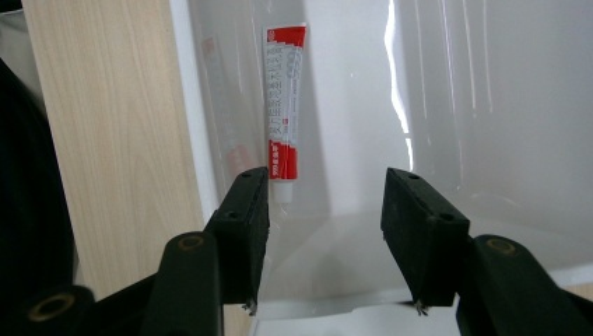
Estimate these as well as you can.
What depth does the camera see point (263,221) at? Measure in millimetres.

about 91 mm

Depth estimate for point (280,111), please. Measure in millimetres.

about 229 mm

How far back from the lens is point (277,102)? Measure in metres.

about 0.231 m

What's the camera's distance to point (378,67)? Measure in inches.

about 9.4 in

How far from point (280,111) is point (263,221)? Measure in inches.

about 5.9 in

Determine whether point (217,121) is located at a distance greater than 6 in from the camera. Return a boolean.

true

